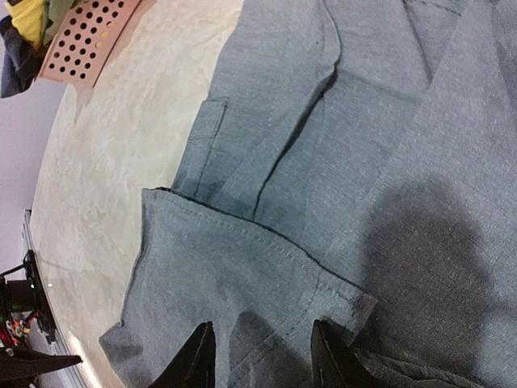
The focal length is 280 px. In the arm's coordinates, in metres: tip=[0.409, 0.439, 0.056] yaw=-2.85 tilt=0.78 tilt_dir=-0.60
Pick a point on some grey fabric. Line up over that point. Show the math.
Grey fabric: pixel (208, 264)
Spot straight below the gripper: (278, 326)
Offset right in the picture ≈ -0.040 m
Offset up in the picture ≈ 0.023 m
Picture right, in the arm's axes = (cos(yaw), sin(yaw)) = (cos(-2.85), sin(-2.85)) = (-0.958, -0.287)
Picture up, in the arm's axes = (-sin(yaw), cos(yaw)) = (0.287, -0.958)
Move = offset right · picture right + offset up · picture up = -0.040 · (-0.958, -0.287) + 0.023 · (0.287, -0.958) = (0.045, -0.011) m
New position = tip + move = (0.409, 0.439) + (0.045, -0.011) = (0.454, 0.428) m
Length of the move = √(0.045² + (-0.011)²) = 0.046 m
Lined up before the move (within 0.02 m)? 0.046 ≥ 0.02, so no
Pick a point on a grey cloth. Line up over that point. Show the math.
Grey cloth: pixel (376, 158)
Spot straight below the gripper: (278, 326)
Offset right in the picture ≈ 0.039 m
Offset up in the picture ≈ 0.065 m
Picture right, in the arm's axes = (cos(yaw), sin(yaw)) = (cos(-2.85), sin(-2.85)) = (-0.958, -0.287)
Picture up, in the arm's axes = (-sin(yaw), cos(yaw)) = (0.287, -0.958)
Move = offset right · picture right + offset up · picture up = 0.039 · (-0.958, -0.287) + 0.065 · (0.287, -0.958) = (-0.019, -0.073) m
New position = tip + move = (0.409, 0.439) + (-0.019, -0.073) = (0.390, 0.366) m
Length of the move = √((-0.019)² + (-0.073)²) = 0.075 m
Lined up before the move (within 0.02 m)? 0.075 ≥ 0.02, so no
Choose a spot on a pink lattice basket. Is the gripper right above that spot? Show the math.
Pink lattice basket: pixel (92, 27)
Spot straight below the gripper: (278, 326)
Offset right in the picture ≈ -0.233 m
Offset up in the picture ≈ 0.279 m
Picture right, in the arm's axes = (cos(yaw), sin(yaw)) = (cos(-2.85), sin(-2.85)) = (-0.958, -0.287)
Picture up, in the arm's axes = (-sin(yaw), cos(yaw)) = (0.287, -0.958)
Move = offset right · picture right + offset up · picture up = -0.233 · (-0.958, -0.287) + 0.279 · (0.287, -0.958) = (0.303, -0.200) m
New position = tip + move = (0.409, 0.439) + (0.303, -0.200) = (0.712, 0.239) m
Length of the move = √(0.303² + (-0.200)²) = 0.363 m
Lined up (within 0.02 m)? 0.363 ≥ 0.02, so no
